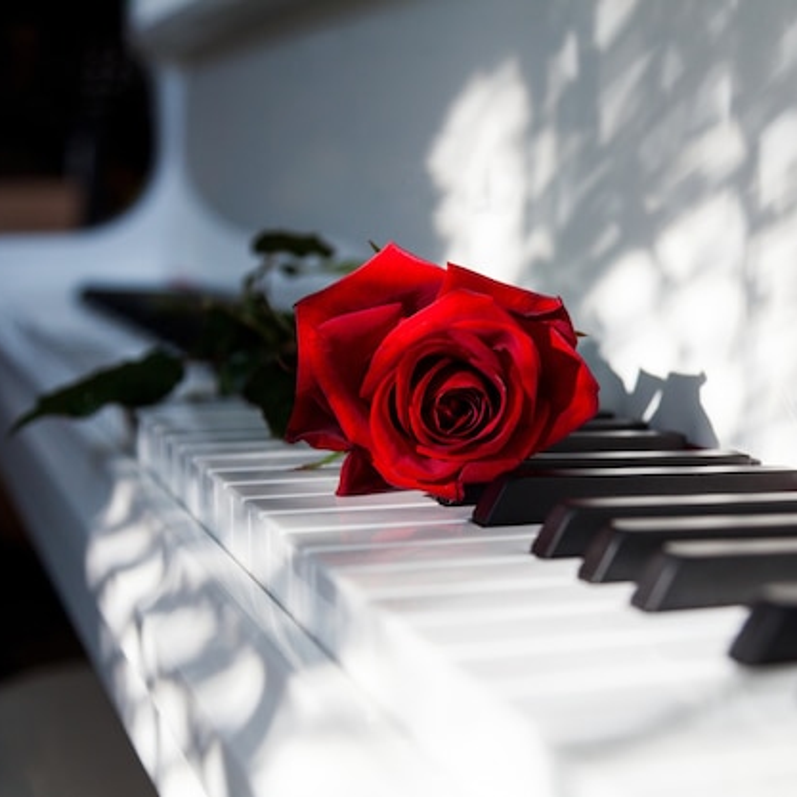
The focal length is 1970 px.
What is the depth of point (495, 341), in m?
0.47
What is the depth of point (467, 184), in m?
0.69
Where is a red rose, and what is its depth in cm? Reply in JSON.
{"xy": [434, 375], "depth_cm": 47.0}
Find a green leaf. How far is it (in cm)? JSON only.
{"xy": [111, 388], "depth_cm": 64.8}
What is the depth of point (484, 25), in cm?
68.9
